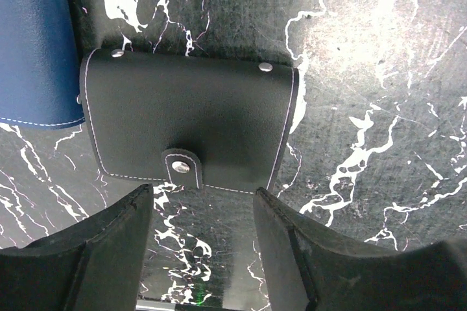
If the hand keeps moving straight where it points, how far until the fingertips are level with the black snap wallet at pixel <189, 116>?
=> 20 millimetres
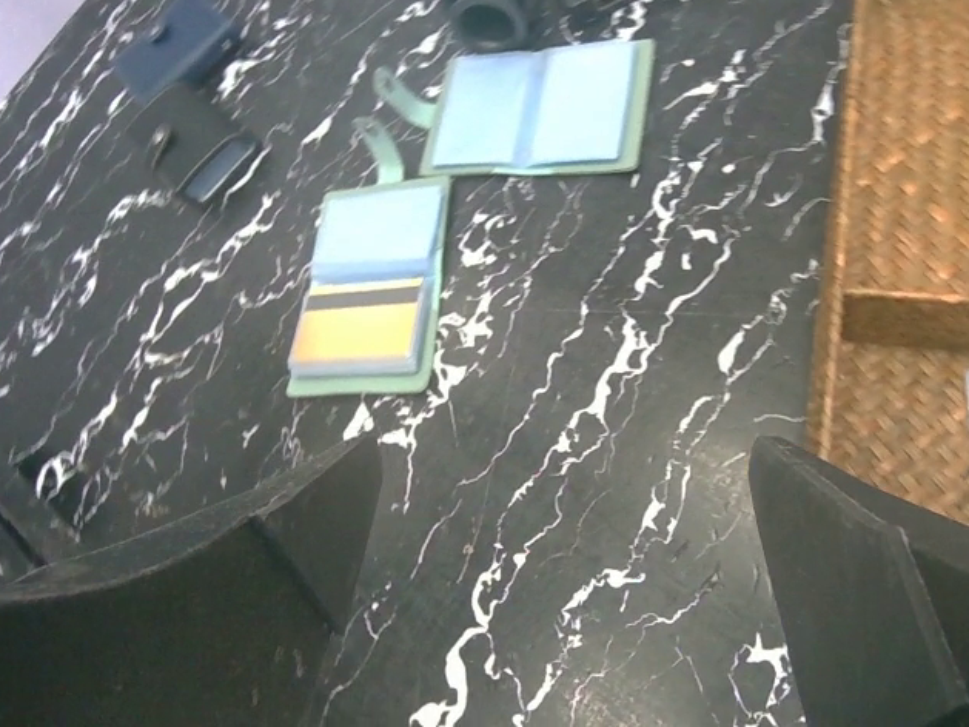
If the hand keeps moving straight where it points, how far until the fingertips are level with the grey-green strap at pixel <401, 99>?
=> 378 millimetres
